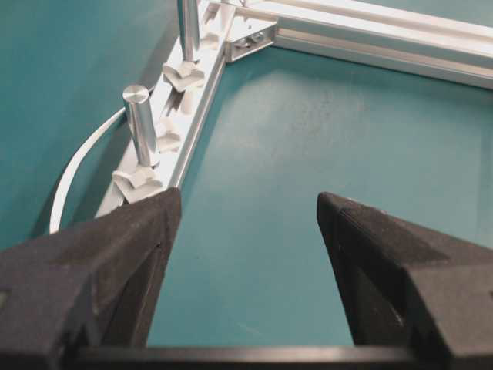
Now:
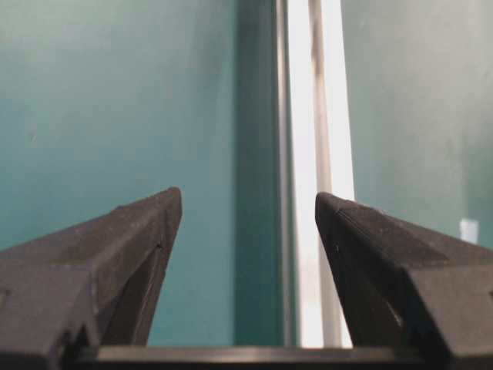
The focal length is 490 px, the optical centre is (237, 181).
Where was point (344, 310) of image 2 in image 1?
on the gripper
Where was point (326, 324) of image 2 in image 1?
out of view
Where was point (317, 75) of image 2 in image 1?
out of view
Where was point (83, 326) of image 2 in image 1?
on the gripper
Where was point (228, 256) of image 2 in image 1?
out of view
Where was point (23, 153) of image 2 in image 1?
hidden
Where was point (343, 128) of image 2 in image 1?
out of view
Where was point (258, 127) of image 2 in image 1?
out of view
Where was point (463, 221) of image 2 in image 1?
out of view
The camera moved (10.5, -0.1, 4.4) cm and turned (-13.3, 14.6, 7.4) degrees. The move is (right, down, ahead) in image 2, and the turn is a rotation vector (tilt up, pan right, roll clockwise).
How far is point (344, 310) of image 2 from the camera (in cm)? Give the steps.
In image 1: it moves with the camera, so can't triangulate
Depth by eye ≈ 13.7 cm
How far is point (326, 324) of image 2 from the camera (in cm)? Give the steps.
In image 1: out of view, so can't triangulate
Depth by eye ≈ 21.1 cm
